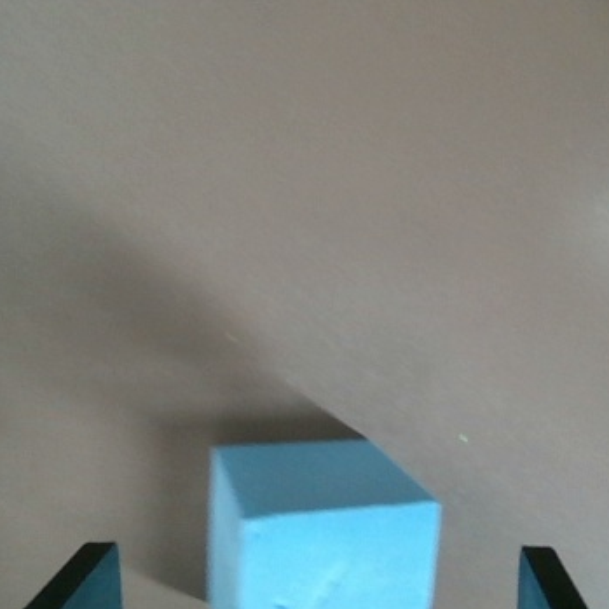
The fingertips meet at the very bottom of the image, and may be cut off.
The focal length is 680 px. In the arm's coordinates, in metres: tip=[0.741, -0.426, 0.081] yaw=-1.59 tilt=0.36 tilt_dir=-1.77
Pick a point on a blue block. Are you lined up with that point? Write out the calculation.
Blue block: at (323, 531)
Spot straight below the gripper: (291, 537)
Error right in the image: about 0.009 m
Error up in the image: about 0.001 m
Image right, in the arm's axes = (cos(yaw), sin(yaw)) = (cos(-1.59), sin(-1.59)) = (-0.019, -1.000)
Image up, in the arm's axes = (-sin(yaw), cos(yaw)) = (1.000, -0.019)
Move = error right * image right + error up * image up = 0.009 * (-0.019, -1.000) + 0.001 * (1.000, -0.019) = (0.001, -0.009) m
Goal = tip + move = (0.741, -0.426) + (0.001, -0.009) = (0.742, -0.435) m
Length of the move = sqrt(0.001^2 + (-0.009)^2) = 0.009 m
Lined up (within 0.02 m)? 0.009 < 0.02, so yes
